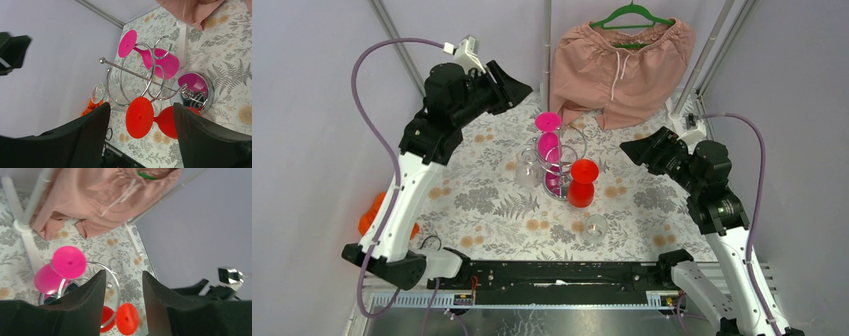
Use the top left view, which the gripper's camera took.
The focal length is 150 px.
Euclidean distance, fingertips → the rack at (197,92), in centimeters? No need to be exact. 34 centimeters
